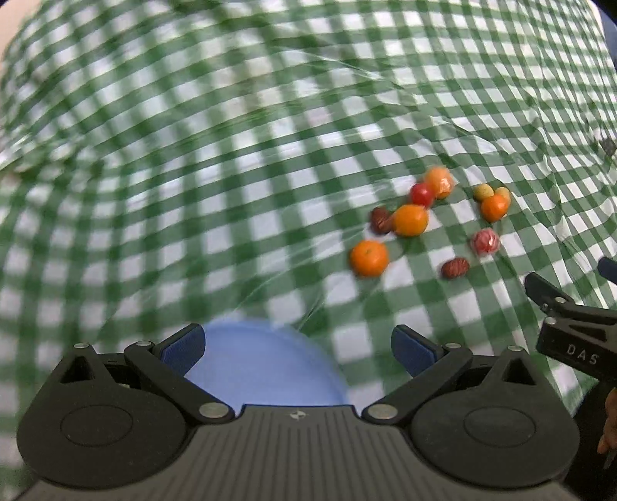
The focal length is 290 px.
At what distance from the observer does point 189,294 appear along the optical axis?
0.297 metres

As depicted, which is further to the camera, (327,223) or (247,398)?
(327,223)

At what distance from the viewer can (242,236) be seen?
0.333 metres

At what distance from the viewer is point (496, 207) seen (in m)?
0.284

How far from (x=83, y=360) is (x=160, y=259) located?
0.280 m

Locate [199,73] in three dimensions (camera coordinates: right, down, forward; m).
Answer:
(-0.161, -0.293, 0.371)

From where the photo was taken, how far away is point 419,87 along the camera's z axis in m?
0.409

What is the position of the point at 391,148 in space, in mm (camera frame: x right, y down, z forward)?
(131, -153, 373)

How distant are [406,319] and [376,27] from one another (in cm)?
47.0

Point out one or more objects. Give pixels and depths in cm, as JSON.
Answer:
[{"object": "blue plate", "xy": [266, 370], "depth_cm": 24.1}]

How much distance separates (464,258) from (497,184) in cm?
15.7

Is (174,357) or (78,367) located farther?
(174,357)

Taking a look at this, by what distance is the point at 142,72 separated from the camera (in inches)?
13.44

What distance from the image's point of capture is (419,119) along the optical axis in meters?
0.384

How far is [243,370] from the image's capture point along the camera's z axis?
24.4cm

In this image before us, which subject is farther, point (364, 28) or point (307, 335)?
point (364, 28)

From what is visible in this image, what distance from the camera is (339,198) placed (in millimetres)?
342

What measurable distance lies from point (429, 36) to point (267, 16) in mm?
297
